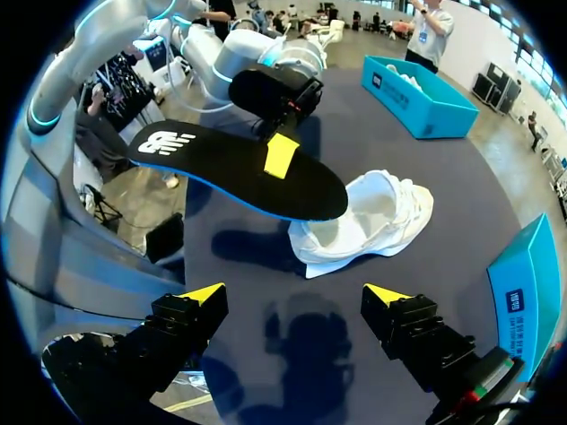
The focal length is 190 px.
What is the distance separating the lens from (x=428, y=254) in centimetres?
28.0

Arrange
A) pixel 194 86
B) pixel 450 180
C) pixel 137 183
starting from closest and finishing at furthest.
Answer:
pixel 450 180 → pixel 137 183 → pixel 194 86

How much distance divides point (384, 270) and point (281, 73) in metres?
0.345

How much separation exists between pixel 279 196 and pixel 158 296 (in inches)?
25.38

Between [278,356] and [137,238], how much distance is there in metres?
1.732

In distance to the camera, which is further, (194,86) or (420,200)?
(194,86)

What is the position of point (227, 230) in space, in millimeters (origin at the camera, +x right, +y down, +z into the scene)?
(-111, 36, 361)

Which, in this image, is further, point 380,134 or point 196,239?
point 380,134

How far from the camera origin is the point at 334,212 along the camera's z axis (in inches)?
7.72

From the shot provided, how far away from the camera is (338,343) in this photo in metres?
0.239

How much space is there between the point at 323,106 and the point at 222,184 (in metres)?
0.525

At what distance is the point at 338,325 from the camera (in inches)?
10.02

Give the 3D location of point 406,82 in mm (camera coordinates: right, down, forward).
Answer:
(341, -376, 355)

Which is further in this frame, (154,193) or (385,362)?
(154,193)

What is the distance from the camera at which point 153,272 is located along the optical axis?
55.7 cm

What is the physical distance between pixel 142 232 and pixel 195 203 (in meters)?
1.463

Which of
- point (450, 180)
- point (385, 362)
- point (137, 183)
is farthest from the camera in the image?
point (137, 183)

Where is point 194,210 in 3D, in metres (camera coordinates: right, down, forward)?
(-0.204, -0.006, 0.397)

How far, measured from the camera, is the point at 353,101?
53.1 centimetres

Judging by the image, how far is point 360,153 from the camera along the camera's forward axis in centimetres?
41.4

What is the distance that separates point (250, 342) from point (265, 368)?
53 millimetres

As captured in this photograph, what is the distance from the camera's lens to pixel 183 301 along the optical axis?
0.232 ft

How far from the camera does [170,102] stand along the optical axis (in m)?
2.759
